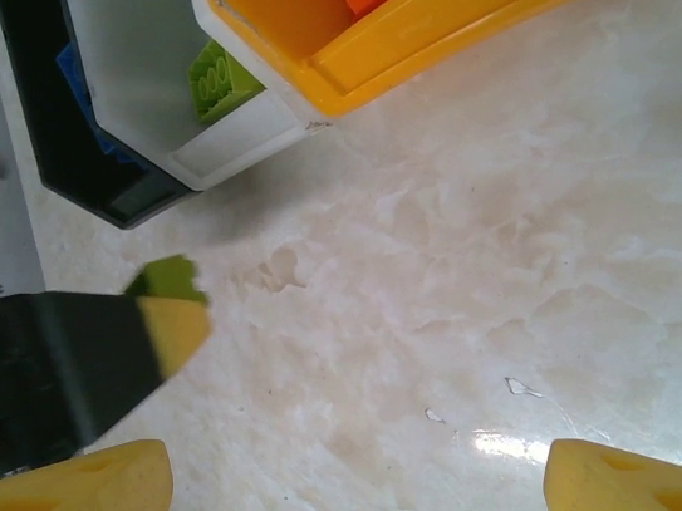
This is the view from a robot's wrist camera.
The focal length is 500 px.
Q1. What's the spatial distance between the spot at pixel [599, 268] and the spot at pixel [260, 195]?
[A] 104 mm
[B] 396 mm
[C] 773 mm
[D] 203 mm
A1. D

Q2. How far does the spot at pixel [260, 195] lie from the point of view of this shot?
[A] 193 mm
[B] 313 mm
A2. B

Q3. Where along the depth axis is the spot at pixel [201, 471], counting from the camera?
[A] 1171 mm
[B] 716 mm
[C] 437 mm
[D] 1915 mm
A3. C

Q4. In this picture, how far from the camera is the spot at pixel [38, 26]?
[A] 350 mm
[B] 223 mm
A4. A

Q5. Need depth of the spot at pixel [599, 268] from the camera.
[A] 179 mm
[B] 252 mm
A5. A

